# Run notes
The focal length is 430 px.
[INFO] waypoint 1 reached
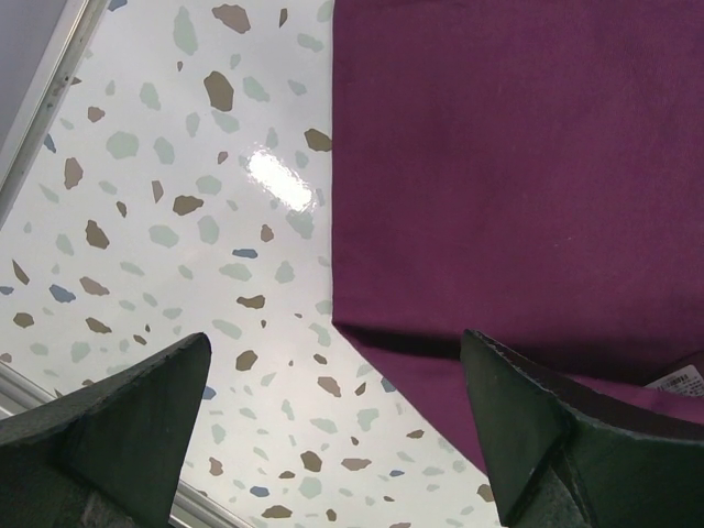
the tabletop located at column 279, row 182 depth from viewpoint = 25.2cm
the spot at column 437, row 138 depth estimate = 23.2cm
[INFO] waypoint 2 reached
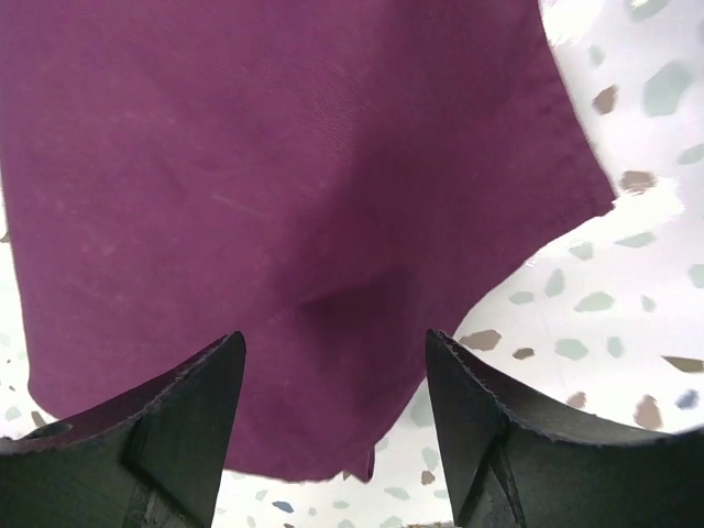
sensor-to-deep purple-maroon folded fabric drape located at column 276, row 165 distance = 17.8cm
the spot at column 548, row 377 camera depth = 22.5cm
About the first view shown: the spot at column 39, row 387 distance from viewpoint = 33.0cm
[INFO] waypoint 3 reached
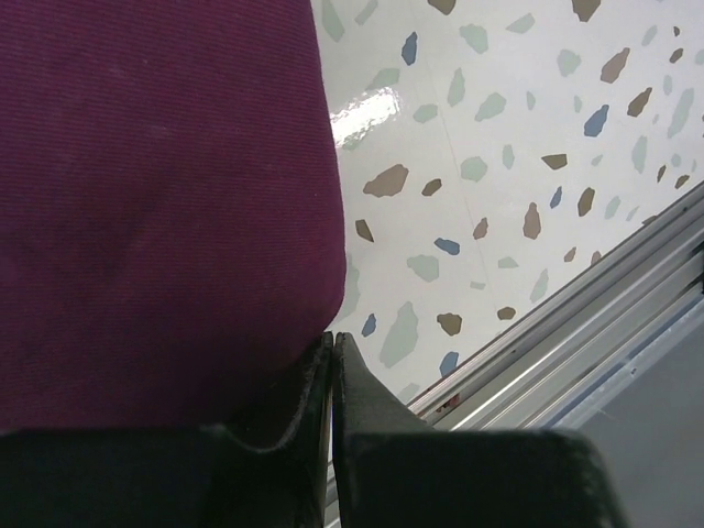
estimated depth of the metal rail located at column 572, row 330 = 27.4cm
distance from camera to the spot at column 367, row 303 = 19.4cm
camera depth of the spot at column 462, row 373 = 24.2cm
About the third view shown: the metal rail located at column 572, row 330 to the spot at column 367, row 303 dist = 15.8cm
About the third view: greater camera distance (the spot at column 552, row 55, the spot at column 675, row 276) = The spot at column 675, row 276
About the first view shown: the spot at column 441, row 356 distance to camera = 28.0cm
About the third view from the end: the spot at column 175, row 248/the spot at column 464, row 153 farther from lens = The spot at column 175, row 248
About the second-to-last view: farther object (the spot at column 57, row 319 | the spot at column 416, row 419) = The spot at column 416, row 419
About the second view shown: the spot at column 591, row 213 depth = 19.5cm
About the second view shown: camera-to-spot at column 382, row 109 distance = 16.3cm
